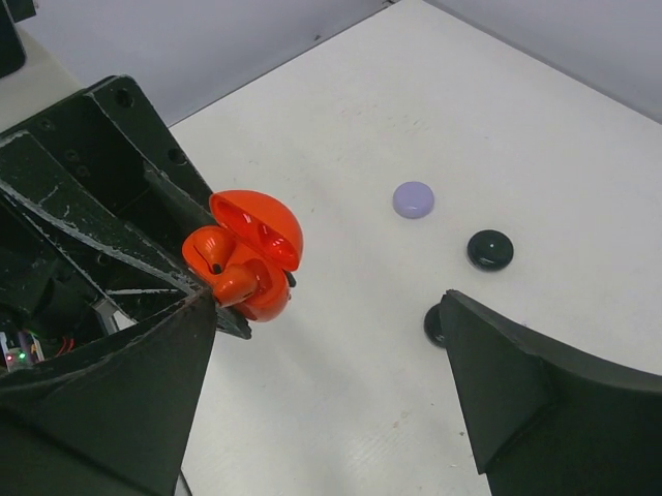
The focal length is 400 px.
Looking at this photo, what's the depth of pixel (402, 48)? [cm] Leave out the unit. 67.3
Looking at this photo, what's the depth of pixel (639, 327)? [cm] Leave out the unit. 39.5
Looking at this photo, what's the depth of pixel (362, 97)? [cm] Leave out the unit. 62.2
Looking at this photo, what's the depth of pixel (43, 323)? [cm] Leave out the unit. 42.9
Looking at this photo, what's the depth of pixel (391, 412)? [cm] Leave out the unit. 38.5
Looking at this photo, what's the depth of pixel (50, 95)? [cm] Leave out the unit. 17.7
